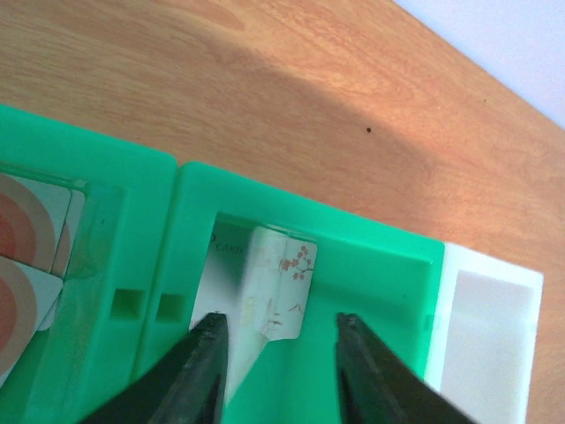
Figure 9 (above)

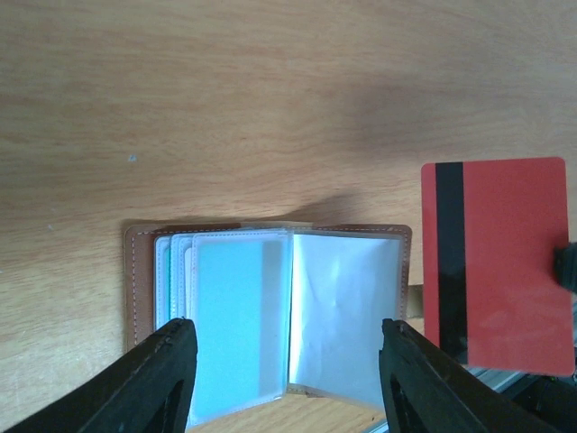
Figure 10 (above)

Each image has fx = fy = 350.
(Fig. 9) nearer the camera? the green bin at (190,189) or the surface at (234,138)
The green bin at (190,189).
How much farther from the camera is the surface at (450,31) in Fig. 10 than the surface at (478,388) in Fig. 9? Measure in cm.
5.1 cm.
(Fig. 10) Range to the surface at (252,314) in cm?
Approximately 18.3 cm.
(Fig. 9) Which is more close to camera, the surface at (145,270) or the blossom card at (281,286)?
The surface at (145,270).
